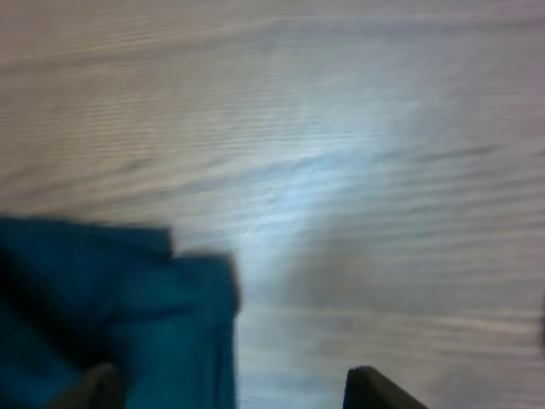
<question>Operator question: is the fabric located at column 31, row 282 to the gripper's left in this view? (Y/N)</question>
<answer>Y</answer>
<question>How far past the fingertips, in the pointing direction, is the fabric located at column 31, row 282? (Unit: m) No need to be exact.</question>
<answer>0.24 metres</answer>
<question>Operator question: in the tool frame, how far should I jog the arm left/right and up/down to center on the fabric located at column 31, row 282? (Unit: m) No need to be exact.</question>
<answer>left 0.17 metres, then down 0.12 metres</answer>
